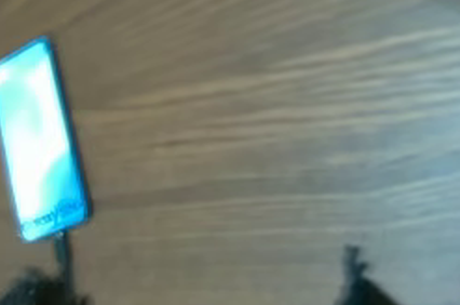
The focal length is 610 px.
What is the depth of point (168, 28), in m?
0.459
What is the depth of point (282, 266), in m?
0.394
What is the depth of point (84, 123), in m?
0.490
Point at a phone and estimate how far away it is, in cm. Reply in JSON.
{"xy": [51, 201], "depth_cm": 48.7}
